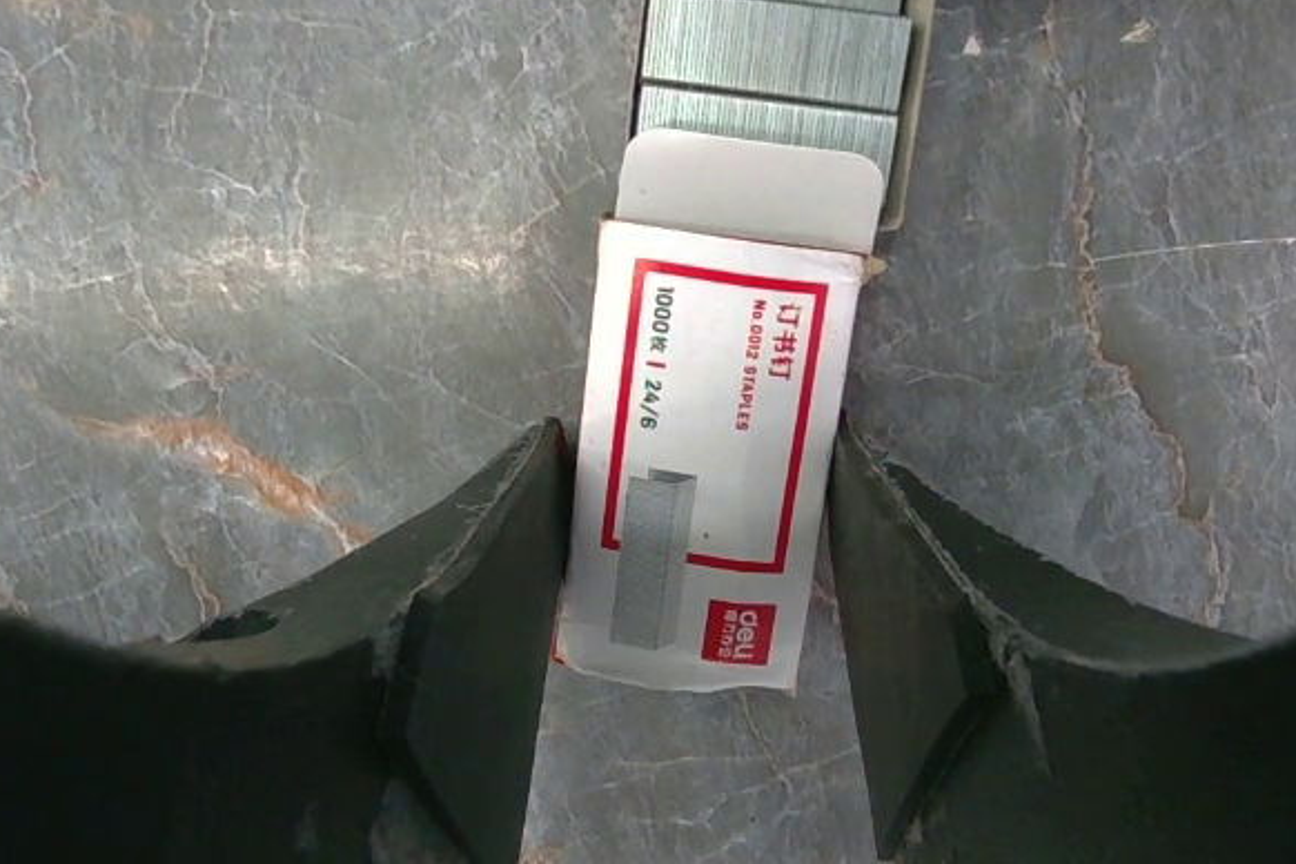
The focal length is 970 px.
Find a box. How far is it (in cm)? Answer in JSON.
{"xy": [740, 230], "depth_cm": 13.2}
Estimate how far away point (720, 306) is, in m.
0.131
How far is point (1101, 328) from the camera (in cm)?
14.9
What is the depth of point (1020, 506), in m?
0.155
